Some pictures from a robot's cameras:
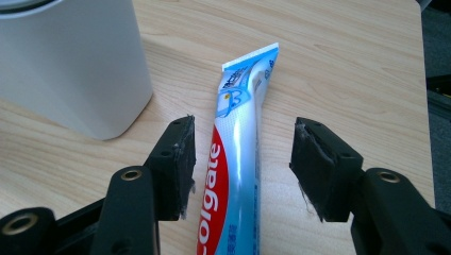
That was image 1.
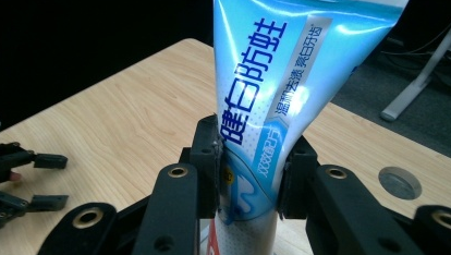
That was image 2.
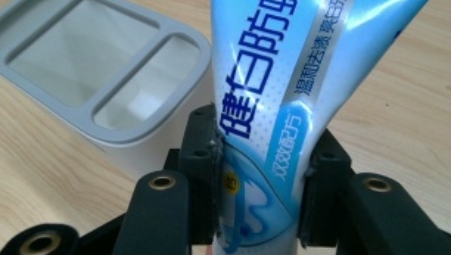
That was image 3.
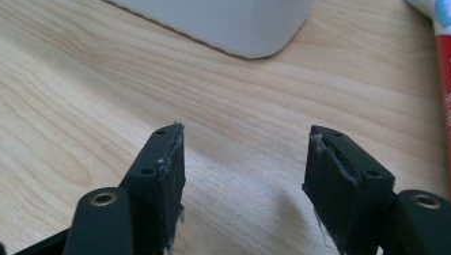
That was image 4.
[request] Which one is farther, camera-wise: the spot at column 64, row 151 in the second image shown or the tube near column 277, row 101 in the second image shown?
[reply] The more distant is the spot at column 64, row 151 in the second image shown.
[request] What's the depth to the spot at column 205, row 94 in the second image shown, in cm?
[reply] 45.8cm from the camera.
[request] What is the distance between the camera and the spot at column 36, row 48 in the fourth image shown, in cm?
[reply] I'd estimate 16.1cm.
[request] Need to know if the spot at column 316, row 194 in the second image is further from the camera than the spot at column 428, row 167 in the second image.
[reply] No
